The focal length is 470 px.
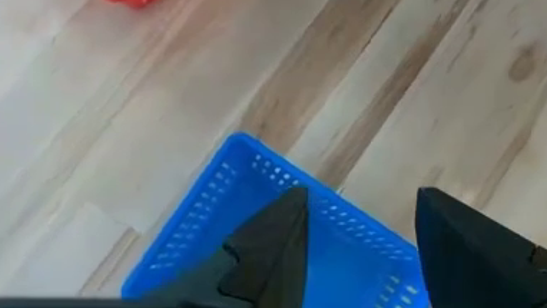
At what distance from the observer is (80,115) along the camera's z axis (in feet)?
1.098

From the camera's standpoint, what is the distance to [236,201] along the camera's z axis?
331mm

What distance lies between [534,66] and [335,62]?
0.532 ft

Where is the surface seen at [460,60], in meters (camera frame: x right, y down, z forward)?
(0.146, -0.073, 0.345)

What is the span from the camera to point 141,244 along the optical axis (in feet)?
1.082

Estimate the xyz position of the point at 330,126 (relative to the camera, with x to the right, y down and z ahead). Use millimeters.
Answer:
(42, -20, 338)

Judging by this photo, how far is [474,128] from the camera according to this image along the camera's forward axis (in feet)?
1.116

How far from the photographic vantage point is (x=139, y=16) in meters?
0.341

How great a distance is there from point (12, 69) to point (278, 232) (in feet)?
1.050

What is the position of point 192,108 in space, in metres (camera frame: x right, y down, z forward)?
(-0.056, -0.033, 0.337)

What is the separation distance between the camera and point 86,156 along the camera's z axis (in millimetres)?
333

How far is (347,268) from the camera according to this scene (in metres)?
0.331

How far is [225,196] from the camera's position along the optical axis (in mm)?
328

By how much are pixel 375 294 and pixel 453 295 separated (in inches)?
10.32

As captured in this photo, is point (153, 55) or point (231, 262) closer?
point (231, 262)

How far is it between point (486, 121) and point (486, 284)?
0.306 m

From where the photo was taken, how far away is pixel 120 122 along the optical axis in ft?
1.098

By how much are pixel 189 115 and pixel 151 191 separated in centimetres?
5.8

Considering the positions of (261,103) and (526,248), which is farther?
(261,103)

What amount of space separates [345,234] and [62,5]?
0.258 meters

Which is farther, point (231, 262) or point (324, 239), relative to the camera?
point (324, 239)
